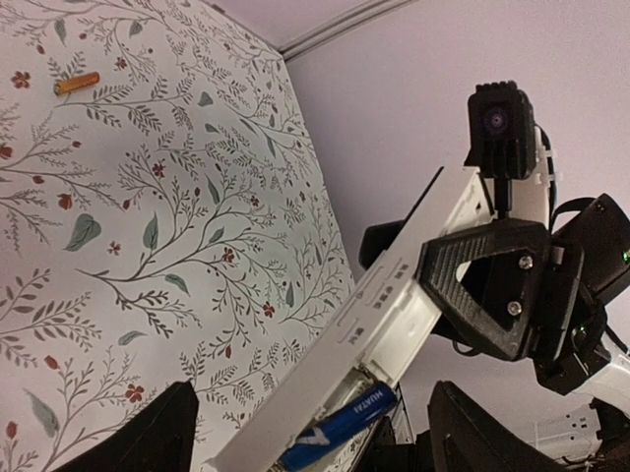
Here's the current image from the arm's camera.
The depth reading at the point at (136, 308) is 0.213 metres.
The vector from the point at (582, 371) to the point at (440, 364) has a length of 0.453 metres.
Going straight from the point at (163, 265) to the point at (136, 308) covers 0.045 metres.
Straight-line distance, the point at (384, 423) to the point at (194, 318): 0.415 metres.
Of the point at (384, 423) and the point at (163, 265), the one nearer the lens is the point at (163, 265).
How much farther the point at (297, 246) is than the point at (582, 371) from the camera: 0.261 metres.
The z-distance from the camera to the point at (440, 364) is 0.606 metres.
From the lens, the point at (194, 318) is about 0.260 metres away.
